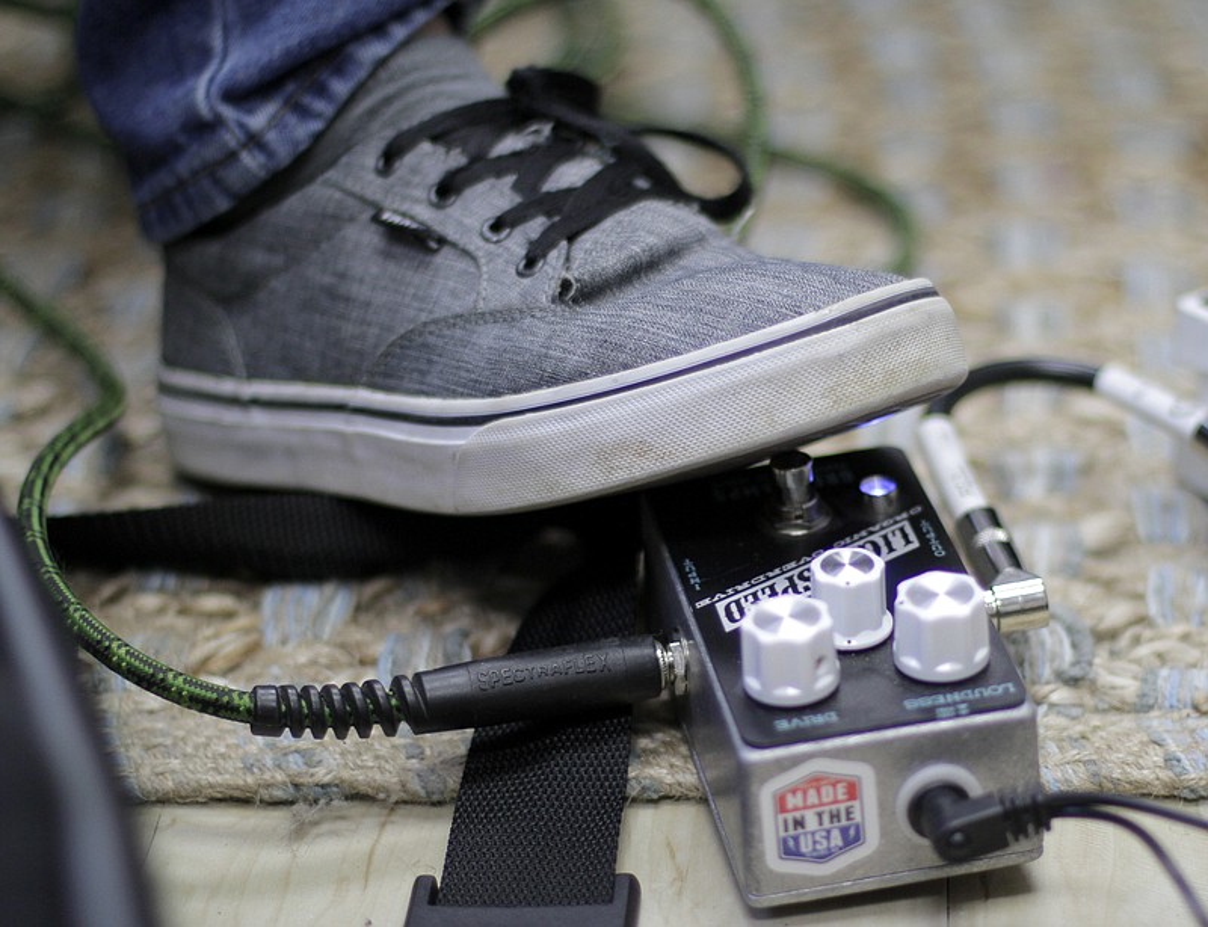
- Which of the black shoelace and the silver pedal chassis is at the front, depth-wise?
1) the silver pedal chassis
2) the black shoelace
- 1
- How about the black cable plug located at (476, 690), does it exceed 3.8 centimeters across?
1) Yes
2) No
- 2
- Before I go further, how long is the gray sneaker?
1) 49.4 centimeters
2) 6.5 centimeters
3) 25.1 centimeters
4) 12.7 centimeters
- 3
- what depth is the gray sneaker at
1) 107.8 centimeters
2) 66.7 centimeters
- 2
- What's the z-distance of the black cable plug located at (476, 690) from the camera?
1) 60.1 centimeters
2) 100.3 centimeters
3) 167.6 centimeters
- 1
